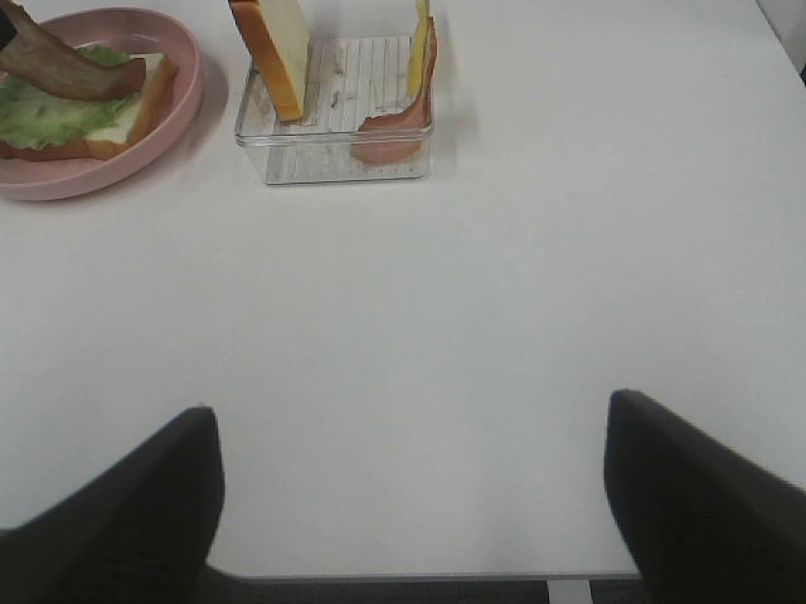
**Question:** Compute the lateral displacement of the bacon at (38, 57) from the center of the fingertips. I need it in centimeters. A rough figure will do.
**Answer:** Left: 24 cm

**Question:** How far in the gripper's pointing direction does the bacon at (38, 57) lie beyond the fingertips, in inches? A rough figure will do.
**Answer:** Approximately 14 in

